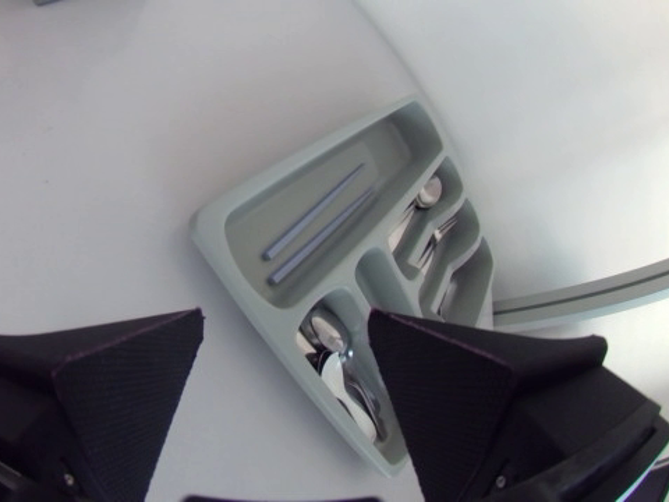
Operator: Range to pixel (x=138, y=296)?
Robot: 159 millimeters
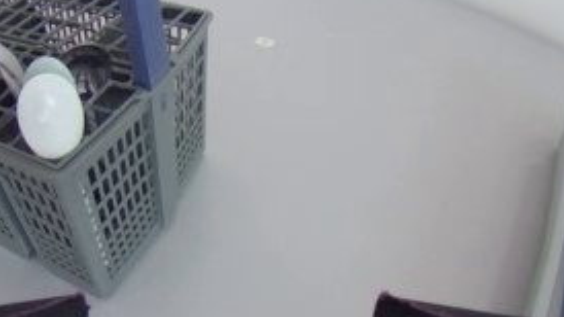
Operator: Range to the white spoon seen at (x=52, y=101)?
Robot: 179 millimeters
